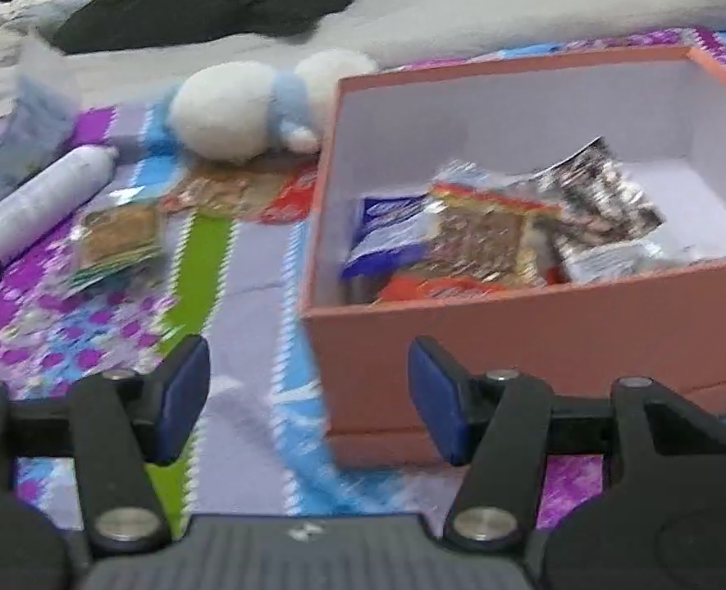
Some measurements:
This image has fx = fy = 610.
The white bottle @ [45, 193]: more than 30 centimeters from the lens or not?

Yep

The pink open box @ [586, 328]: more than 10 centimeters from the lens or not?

Yep

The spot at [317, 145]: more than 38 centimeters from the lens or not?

Yep

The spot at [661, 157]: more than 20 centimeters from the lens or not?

Yep

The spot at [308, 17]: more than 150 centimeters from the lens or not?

Nope

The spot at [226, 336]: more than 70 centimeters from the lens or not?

Nope

